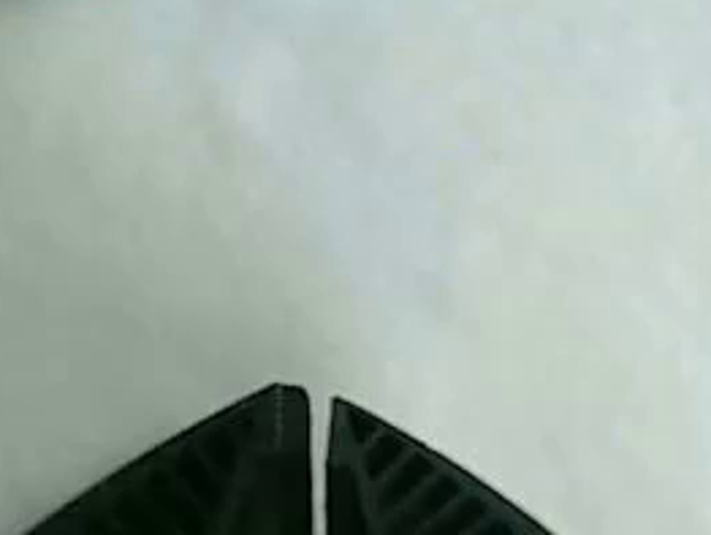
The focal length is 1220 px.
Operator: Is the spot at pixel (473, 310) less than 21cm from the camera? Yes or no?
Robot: Yes
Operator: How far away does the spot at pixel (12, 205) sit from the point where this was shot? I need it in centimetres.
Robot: Depth: 14.5cm.
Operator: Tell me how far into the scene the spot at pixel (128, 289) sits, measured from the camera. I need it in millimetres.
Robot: It's about 145mm away.
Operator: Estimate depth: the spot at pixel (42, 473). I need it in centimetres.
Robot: About 14.3cm from the camera.
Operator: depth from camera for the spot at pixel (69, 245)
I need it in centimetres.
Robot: The depth is 14.5cm.
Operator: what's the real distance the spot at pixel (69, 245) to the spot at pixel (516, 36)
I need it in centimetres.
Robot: About 5.9cm.
